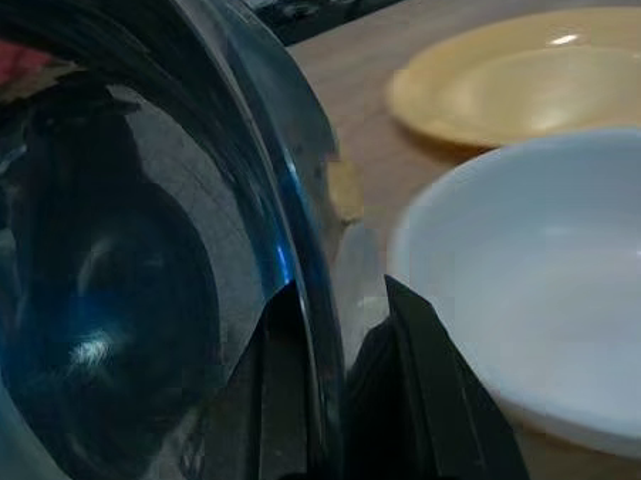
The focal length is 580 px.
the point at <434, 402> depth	0.070 m.
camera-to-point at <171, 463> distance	0.122 m.
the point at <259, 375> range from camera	0.070 m.
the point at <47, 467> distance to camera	0.136 m.
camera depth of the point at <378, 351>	0.075 m.
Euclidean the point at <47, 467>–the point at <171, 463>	0.038 m.
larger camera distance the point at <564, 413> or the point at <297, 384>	The point at <564, 413>.
